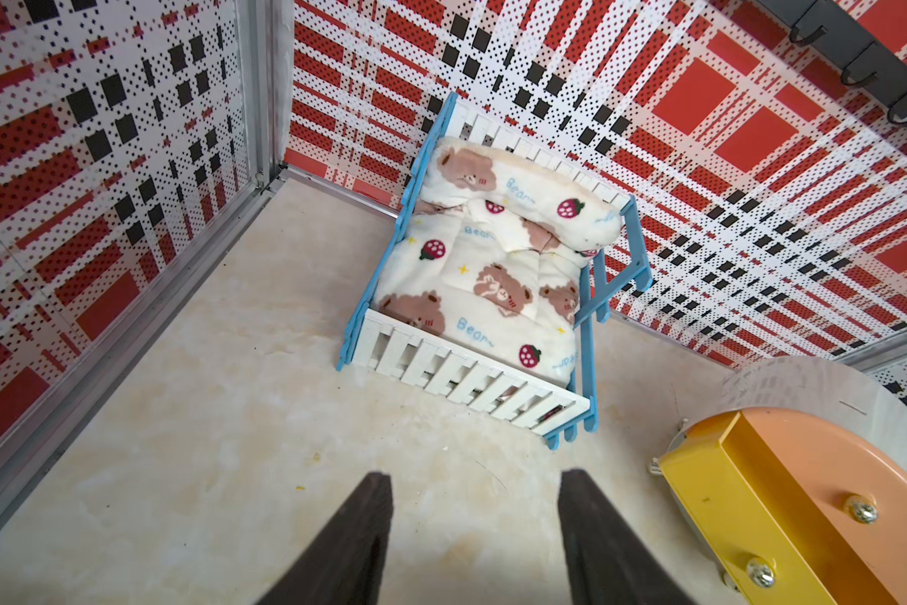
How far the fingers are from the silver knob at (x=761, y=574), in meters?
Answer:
0.410 meters
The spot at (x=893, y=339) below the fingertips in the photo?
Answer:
no
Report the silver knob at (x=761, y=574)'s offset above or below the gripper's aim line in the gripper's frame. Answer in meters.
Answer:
0.280 meters down
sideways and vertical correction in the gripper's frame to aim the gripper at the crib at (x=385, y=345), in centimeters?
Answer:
10.0 centimeters left; 13.2 centimeters down
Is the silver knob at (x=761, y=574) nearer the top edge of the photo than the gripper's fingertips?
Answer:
no
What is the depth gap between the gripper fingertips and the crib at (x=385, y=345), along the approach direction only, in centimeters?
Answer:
26.2 centimeters
